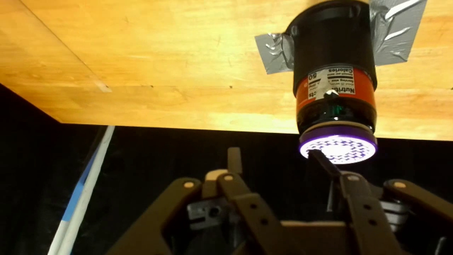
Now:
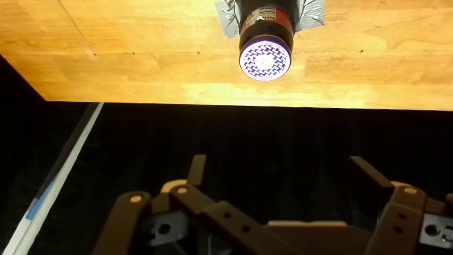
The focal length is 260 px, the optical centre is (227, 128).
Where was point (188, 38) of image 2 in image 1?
[218, 74]
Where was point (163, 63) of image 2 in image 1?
[187, 95]
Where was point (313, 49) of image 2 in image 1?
[384, 85]
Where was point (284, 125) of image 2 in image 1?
hidden
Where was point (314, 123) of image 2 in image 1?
hidden
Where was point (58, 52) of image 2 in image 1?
[65, 84]
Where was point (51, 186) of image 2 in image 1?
[77, 205]
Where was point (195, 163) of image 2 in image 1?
on the gripper
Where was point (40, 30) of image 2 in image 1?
[41, 64]
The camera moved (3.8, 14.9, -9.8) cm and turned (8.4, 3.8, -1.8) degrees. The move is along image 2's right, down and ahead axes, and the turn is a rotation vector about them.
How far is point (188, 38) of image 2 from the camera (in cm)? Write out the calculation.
Match in image 1: (218, 74)
Lens distortion: small
Corrected for the turn = (218, 74) rotated by (-8.4, -3.8, 1.8) degrees = (202, 112)
Shift in y = 112 − 38 = 74 px
Pixels from centre = 112 − 128 = -16 px
Depth = (focal length × move down − pixels from centre × move ahead) / shift = (260 × 14.9 − (-16) × (-9.8)) / 74 = (3874 − 156.8) / 74 = 3717.2 / 74 = 50.2 cm
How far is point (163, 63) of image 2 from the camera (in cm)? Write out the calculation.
Match in image 1: (187, 95)
Lens distortion: small
Corrected for the turn = (187, 95) rotated by (-8.4, -3.8, 1.8) degrees = (170, 132)
Shift in y = 132 − 63 = 69 px
Pixels from centre = 132 − 128 = 4 px
Depth = (focal length × move down − pixels from centre × move ahead) / shift = (260 × 14.9 − 4 × (-9.8)) / 69 = (3874 − (-39.2)) / 69 = 3913.2 / 69 = 56.7 cm
